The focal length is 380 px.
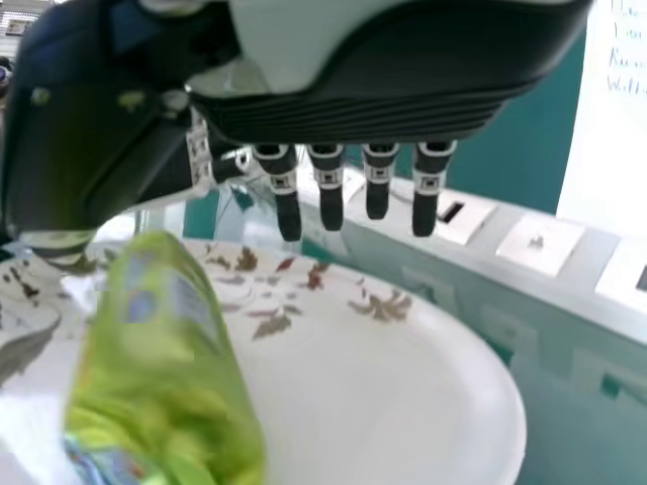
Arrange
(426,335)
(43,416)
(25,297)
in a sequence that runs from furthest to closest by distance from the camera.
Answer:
(426,335), (25,297), (43,416)

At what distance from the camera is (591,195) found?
0.380 metres

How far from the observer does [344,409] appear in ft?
0.502

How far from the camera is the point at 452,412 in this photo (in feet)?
0.516

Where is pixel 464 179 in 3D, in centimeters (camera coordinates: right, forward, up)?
(15.4, 50.0, 8.0)

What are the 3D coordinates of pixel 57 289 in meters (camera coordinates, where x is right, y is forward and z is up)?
(-0.168, 0.176, -0.030)

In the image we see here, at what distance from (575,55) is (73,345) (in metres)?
0.536

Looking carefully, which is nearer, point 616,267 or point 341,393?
point 341,393

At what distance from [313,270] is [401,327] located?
0.093 m

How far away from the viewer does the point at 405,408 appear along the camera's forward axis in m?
0.158

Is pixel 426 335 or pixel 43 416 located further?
pixel 426 335

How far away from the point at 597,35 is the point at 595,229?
9.24 inches

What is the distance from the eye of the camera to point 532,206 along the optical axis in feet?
1.417

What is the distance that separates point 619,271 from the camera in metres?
0.320

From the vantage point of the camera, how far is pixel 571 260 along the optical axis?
35.2 centimetres

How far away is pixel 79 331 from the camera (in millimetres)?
150

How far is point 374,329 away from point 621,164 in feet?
1.115
